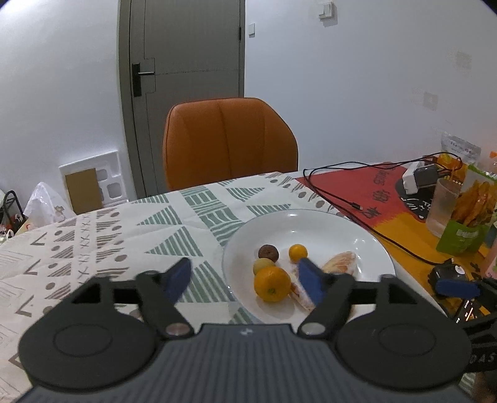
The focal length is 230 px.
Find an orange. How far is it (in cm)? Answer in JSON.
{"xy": [271, 280], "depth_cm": 21.8}
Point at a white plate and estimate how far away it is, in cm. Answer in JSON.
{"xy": [326, 235], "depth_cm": 30.9}
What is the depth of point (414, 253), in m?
0.294
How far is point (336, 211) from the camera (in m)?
0.360
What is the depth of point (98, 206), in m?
1.397
